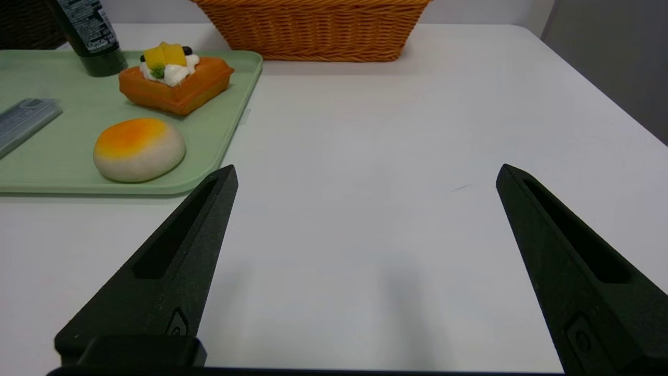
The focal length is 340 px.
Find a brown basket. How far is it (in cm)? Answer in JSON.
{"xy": [323, 30], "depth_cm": 40.0}
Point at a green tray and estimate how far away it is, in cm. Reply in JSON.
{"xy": [47, 166], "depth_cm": 28.2}
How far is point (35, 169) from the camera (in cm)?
27.9
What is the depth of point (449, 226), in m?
0.24
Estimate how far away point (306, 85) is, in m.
0.39
